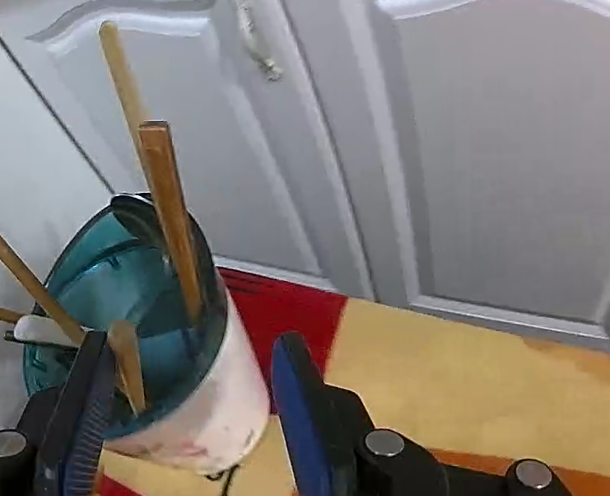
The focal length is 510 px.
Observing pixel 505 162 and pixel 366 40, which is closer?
pixel 366 40

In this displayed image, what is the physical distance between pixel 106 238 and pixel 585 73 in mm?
394

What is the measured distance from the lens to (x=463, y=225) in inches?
23.20

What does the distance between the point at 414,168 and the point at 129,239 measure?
0.358 meters

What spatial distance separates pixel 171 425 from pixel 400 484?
161 mm

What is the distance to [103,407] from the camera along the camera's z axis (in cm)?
9.7

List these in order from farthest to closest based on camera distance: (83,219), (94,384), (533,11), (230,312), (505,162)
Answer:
1. (83,219)
2. (505,162)
3. (533,11)
4. (230,312)
5. (94,384)

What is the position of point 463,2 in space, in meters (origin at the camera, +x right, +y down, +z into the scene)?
(0.137, -0.190, 0.362)

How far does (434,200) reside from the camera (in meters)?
0.573

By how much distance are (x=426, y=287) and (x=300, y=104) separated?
13.54 inches

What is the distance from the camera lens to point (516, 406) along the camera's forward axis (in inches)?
10.82

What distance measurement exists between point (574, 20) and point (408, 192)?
0.287 meters

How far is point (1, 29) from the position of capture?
0.568 meters

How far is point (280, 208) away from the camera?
2.312 feet

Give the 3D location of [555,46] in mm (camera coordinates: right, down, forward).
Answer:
(215, -156, 359)

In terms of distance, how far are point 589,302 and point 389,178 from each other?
33.2 cm

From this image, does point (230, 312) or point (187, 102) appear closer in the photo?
point (230, 312)

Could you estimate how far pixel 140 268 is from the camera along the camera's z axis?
28.0cm

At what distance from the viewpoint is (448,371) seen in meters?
0.302

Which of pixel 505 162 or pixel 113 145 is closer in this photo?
pixel 505 162

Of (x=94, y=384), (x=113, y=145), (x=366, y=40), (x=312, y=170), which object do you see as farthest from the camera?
(x=113, y=145)

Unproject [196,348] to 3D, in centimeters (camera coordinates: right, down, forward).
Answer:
(-4.7, 4.5, 21.8)

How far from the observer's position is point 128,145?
71.1 centimetres
